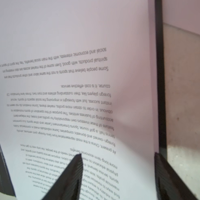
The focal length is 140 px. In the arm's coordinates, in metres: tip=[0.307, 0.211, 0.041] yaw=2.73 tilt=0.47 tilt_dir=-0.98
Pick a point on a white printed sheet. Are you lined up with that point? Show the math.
White printed sheet: pixel (55, 25)
Spot straight below the gripper: (127, 138)
Offset right in the image: about -0.065 m
Offset up in the image: about 0.089 m
Image right, in the arm's axes = (cos(yaw), sin(yaw)) = (cos(2.73), sin(2.73)) = (-0.916, 0.400)
Image up, in the arm's axes = (-sin(yaw), cos(yaw)) = (-0.400, -0.916)
Move = offset right * image right + offset up * image up = -0.065 * (-0.916, 0.400) + 0.089 * (-0.400, -0.916) = (0.024, -0.108) m
Goal = tip + move = (0.307, 0.211) + (0.024, -0.108) = (0.331, 0.103) m
Length of the move = sqrt(0.024^2 + (-0.108)^2) = 0.111 m
Lined up (within 0.02 m)? 0.111 >= 0.02, so no
